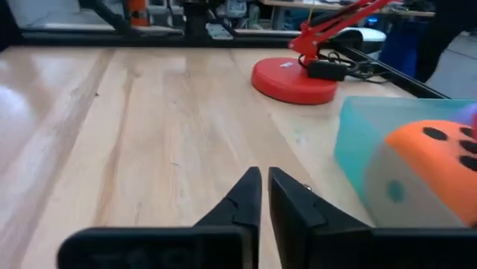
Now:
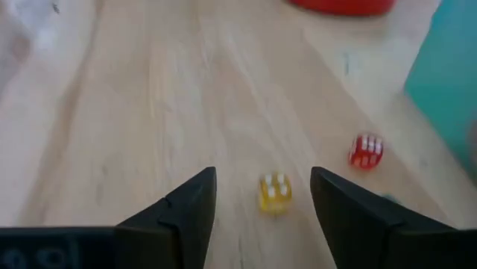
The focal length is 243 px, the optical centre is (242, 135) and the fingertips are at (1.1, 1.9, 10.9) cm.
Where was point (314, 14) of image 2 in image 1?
[279, 103]
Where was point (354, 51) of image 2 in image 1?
[304, 128]
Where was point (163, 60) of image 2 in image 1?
[174, 133]
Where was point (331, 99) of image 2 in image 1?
[285, 161]
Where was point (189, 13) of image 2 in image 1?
[191, 99]
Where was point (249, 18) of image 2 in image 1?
[233, 104]
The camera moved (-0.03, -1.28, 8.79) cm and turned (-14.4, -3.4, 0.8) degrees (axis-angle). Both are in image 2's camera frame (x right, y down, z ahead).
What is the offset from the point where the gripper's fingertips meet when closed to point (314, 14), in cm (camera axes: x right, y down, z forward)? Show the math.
Same point in image 1: (279, 103)
Lens distortion: small
Corrected for the turn = (279, 103) rotated by (14.4, 3.4, -0.8) degrees = (296, 36)
Disparity in y = 36 - 14 = 22 px
Pixels from centre = 36 - 135 = -99 px
Depth = (focal length * move down - pixels from centre * move ahead) / disparity = (243 * (-1.28) - (-99) * 8.79) / 22 = (-311.04 - (-870.21)) / 22 = 559.17 / 22 = 25.4 cm
Right of the camera ~ 7.7 cm
Down from the camera ~ -12.8 cm
Offset = (right, down, depth) - fingertips = (7.7, -12.8, 25.4) - (1.1, 1.9, 10.9) = (6.6, -14.7, 14.5) cm
Between the fingers? no
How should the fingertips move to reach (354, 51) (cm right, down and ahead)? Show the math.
Same point in image 1: (304, 128)
Lens distortion: small
Corrected for the turn = (304, 128) rotated by (14.4, 3.4, -0.8) degrees = (322, 63)
Disparity in x = 322 - 354 = -32 px
Pixels from centre = 322 - 242 = 80 px
Depth = (focal length * move right - pixels from centre * move ahead) / disparity = (243 * (-0.03) - 80 * 8.79) / (-32) = (-7.29 - 703.2) / (-32) = -710.49 / (-32) = 22.2 cm
Right of the camera = (x - centre x) * depth / focal length = (354 - 242) * 22.2 / 243 = 10.2 cm
Down from the camera = (y - centre y) * depth / focal length = (51 - 135) * 22.2 / 243 = -7.7 cm
Offset = (right, down, depth) - fingertips = (10.2, -7.7, 22.2) - (1.1, 1.9, 10.9) = (9.1, -9.6, 11.3) cm
Between the fingers? no
